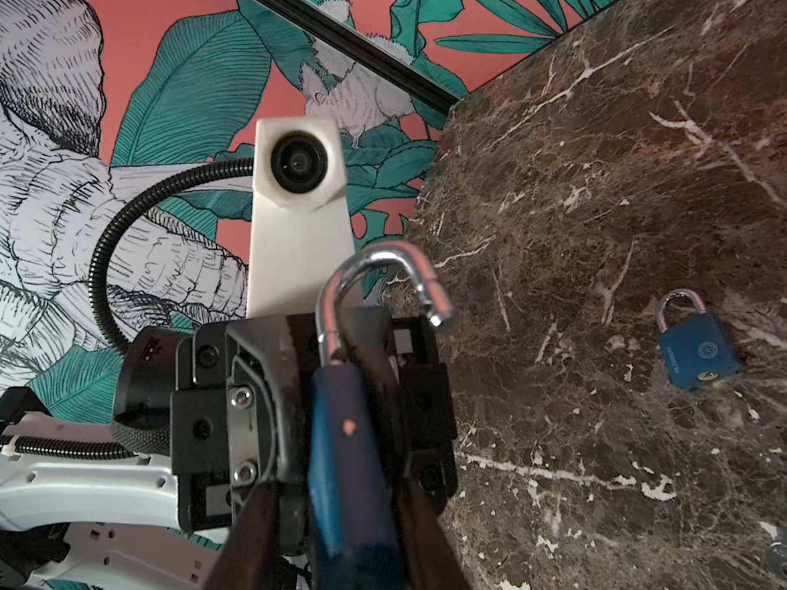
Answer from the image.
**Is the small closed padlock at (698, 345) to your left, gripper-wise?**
No

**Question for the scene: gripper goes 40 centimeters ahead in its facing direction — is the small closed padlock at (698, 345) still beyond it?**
No

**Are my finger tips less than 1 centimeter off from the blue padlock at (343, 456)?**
No

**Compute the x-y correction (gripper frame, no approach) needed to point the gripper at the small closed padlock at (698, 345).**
Right by 23.5 centimeters and down by 9.3 centimeters

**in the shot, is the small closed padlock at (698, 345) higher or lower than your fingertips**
Higher

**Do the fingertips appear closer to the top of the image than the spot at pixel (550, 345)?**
No

